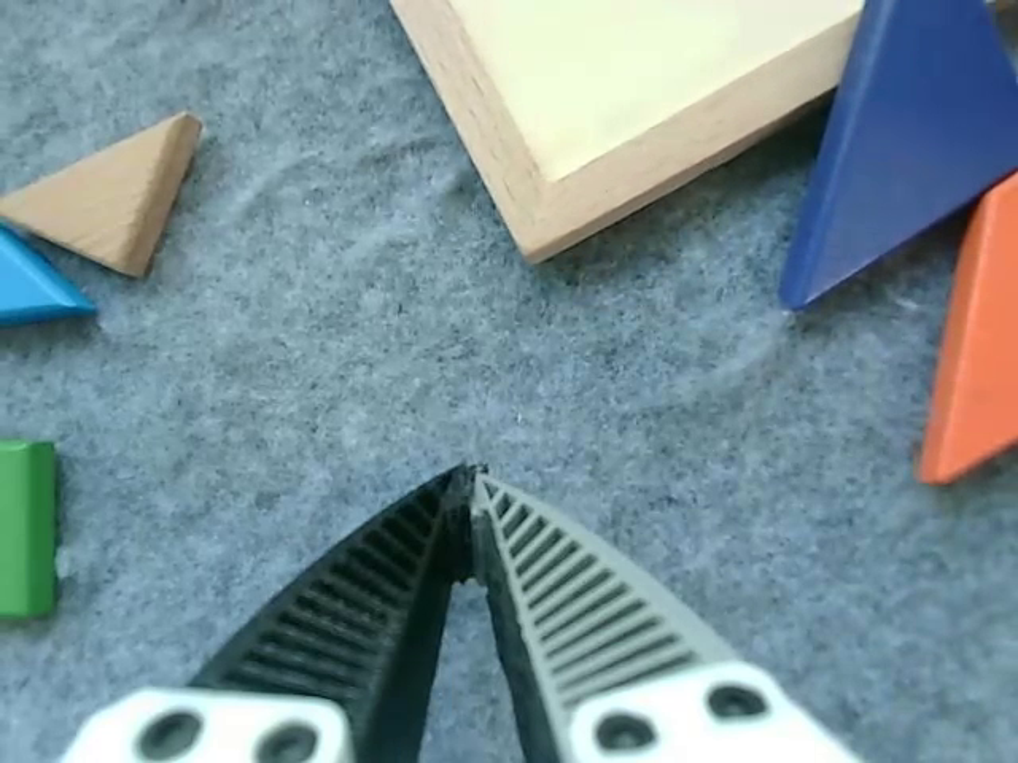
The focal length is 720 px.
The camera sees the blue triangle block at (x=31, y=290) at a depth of 14.4 cm.
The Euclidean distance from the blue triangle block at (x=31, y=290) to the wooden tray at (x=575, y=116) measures 11.2 cm.
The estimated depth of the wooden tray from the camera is 13.2 cm.
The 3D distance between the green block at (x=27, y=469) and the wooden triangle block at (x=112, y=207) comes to 5.5 cm.
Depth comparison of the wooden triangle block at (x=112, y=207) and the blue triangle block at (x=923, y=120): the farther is the wooden triangle block.
